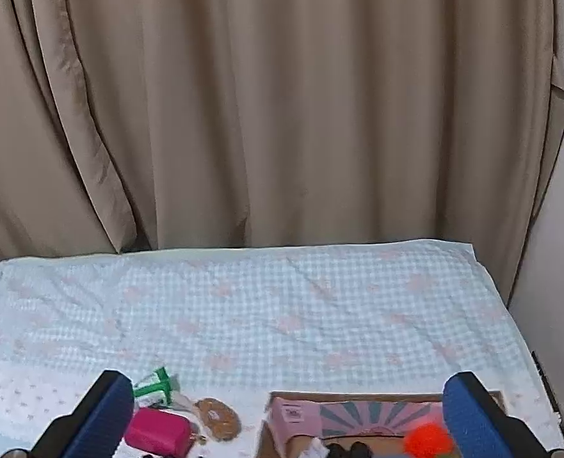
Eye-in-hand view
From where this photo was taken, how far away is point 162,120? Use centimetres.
79.0 centimetres.
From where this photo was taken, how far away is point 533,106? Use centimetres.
66.9 centimetres.
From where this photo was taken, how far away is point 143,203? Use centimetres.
97.5 centimetres.
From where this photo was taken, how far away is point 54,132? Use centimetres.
82.3 centimetres.
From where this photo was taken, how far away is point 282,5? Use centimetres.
69.8 centimetres.
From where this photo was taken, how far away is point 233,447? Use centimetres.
48.1 centimetres.
